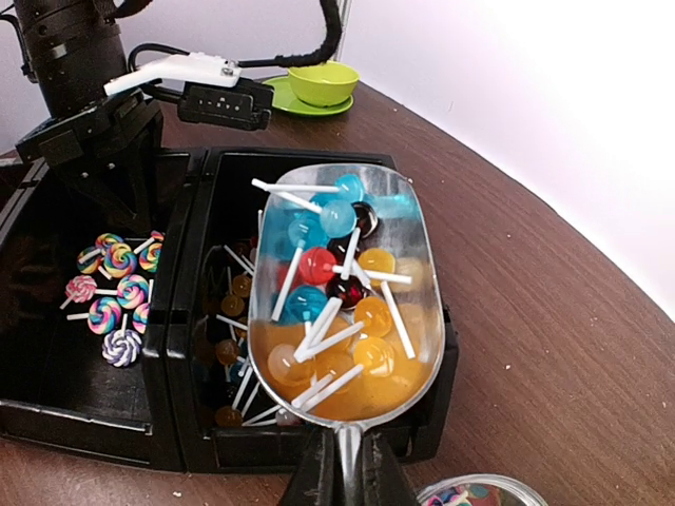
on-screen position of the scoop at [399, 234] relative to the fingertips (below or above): above
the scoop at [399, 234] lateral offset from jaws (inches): right: 0.8
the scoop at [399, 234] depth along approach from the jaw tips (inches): 2.5
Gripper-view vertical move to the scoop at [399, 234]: up
